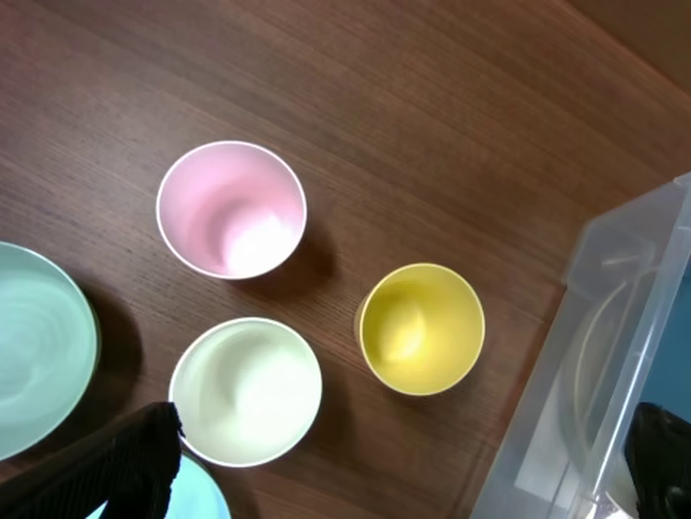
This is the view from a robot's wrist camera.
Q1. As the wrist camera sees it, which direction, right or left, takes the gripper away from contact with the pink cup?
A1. right

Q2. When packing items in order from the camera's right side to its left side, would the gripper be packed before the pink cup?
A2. yes

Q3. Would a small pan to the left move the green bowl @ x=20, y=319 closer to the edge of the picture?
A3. no

